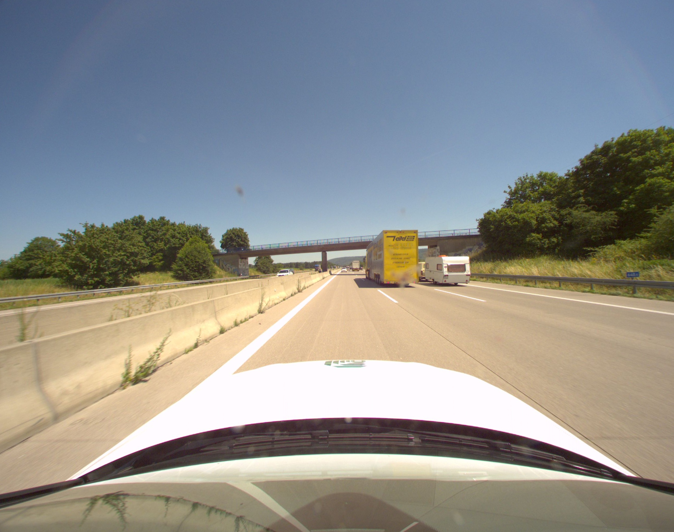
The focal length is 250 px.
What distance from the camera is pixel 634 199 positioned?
26.6m

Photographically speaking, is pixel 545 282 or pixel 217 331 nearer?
pixel 217 331

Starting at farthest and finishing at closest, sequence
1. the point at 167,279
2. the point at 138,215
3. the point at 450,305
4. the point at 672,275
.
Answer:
the point at 138,215 → the point at 167,279 → the point at 672,275 → the point at 450,305

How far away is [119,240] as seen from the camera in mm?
31055

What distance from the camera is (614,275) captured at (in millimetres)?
15146

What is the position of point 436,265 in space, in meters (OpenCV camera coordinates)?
(7.44, 0.04, 19.89)

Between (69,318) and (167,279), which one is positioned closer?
(69,318)

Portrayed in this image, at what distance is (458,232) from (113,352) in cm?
5190

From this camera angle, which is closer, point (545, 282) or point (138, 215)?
point (545, 282)

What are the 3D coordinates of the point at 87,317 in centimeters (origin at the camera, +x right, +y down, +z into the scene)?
(-530, 109, 526)

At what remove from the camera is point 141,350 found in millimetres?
3775

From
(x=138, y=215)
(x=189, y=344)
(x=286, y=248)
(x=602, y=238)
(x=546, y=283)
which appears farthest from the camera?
(x=138, y=215)

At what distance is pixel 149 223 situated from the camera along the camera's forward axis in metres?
61.9

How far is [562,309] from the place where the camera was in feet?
27.1

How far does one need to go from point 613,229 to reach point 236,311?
4521 cm

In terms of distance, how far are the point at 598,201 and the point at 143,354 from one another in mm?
42593

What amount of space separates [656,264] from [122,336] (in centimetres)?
2264

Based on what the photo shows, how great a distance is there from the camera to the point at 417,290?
15374mm

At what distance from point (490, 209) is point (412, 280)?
26.6 meters

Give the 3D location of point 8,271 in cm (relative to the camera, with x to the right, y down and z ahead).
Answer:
(-10555, 212, 7984)

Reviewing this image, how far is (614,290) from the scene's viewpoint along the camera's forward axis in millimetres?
14172

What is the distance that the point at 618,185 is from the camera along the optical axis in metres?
28.4

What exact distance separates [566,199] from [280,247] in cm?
5387
